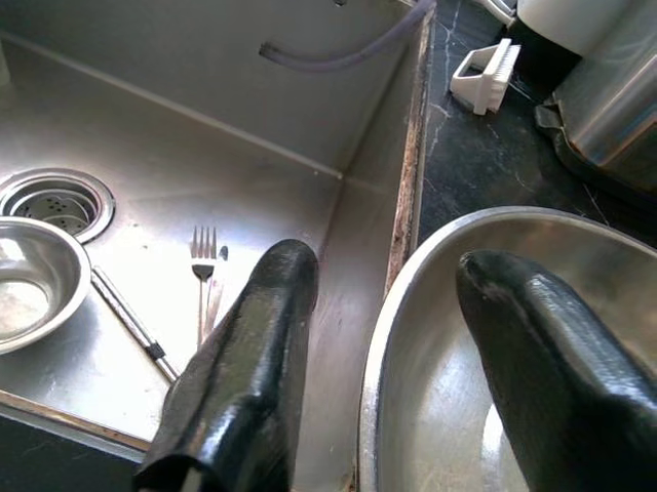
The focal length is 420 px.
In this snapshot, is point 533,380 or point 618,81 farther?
point 618,81

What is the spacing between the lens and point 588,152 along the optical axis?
0.829 feet

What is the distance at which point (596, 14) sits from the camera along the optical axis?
0.293 metres

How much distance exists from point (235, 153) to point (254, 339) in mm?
480

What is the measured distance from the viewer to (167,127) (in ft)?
1.659

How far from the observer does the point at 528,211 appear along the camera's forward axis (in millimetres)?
156

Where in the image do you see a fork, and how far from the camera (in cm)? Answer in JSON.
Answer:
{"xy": [202, 257], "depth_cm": 40.6}

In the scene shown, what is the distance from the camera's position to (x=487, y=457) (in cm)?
12.2

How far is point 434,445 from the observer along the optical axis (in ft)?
0.397

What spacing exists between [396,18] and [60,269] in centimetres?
38.3

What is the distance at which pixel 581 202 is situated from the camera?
238 millimetres

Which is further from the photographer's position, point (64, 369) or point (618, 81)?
point (64, 369)

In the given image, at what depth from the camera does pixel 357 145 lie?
1.591ft

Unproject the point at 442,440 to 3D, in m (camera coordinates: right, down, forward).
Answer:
(0.035, 0.061, 0.123)

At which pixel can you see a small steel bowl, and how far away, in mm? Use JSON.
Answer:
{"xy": [31, 292], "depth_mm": 342}

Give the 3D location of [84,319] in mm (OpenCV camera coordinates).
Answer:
(-211, 68, 348)

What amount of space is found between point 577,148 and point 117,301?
0.383 m

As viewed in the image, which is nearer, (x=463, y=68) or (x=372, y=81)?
(x=463, y=68)

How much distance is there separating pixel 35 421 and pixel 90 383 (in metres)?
0.268
